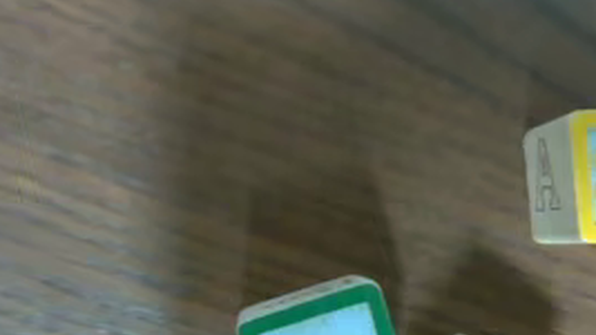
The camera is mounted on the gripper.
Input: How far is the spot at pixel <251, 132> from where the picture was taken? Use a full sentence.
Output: The depth of the spot at pixel <251, 132> is 18.1 cm.
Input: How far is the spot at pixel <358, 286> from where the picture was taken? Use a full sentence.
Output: The depth of the spot at pixel <358, 286> is 14.9 cm.
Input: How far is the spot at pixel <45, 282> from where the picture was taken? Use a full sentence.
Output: The depth of the spot at pixel <45, 282> is 17.5 cm.
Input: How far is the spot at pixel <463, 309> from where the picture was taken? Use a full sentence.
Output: The depth of the spot at pixel <463, 309> is 17.9 cm.
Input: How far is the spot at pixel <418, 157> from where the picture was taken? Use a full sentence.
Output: The depth of the spot at pixel <418, 157> is 18.2 cm.
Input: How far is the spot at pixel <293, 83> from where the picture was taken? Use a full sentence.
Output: The depth of the spot at pixel <293, 83> is 18.3 cm.
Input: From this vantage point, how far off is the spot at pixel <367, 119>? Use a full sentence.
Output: The spot at pixel <367, 119> appears at a camera distance of 18.3 cm.
